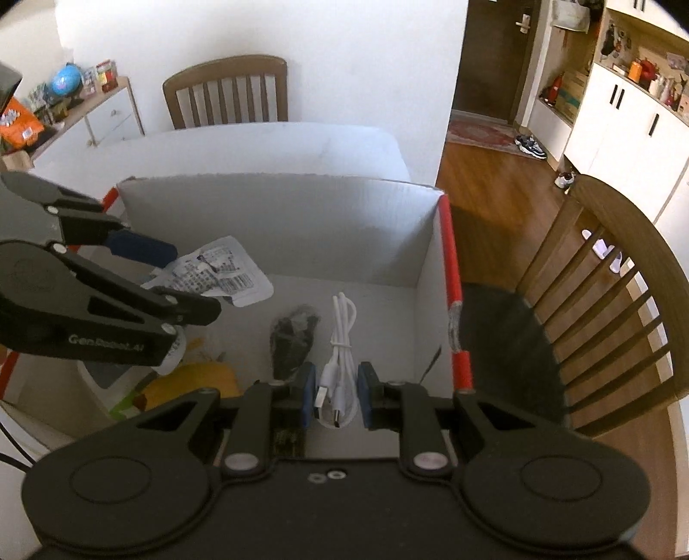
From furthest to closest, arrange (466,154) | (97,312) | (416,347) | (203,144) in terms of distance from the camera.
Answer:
1. (466,154)
2. (203,144)
3. (416,347)
4. (97,312)

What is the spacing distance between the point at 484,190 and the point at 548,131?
1089 millimetres

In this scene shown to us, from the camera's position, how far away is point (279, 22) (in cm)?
78.2

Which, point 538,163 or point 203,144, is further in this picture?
point 538,163

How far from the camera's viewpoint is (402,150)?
119.7 centimetres

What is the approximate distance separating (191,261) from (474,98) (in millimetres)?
2932

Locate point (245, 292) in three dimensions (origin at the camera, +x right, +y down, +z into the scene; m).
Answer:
(-0.060, -0.001, 0.204)

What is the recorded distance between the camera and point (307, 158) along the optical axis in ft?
1.420

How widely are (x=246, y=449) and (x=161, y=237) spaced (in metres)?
0.272

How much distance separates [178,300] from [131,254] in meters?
0.065

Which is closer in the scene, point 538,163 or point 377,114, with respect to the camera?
point 377,114

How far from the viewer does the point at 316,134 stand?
1.574 feet

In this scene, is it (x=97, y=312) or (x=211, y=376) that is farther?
(x=211, y=376)

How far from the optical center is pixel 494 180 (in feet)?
5.877

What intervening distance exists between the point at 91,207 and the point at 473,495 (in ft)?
0.739

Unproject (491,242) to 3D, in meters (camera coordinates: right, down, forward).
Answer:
(0.764, -0.258, 1.444)

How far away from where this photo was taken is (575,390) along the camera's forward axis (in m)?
0.514

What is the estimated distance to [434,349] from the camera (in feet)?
0.603

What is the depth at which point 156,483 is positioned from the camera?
0.044 meters

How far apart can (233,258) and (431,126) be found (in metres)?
1.172

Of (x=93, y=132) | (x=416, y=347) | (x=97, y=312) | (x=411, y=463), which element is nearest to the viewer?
(x=411, y=463)

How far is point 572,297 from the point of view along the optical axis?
54.9 cm

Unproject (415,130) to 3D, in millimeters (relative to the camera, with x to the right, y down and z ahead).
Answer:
(308, -644, 1120)
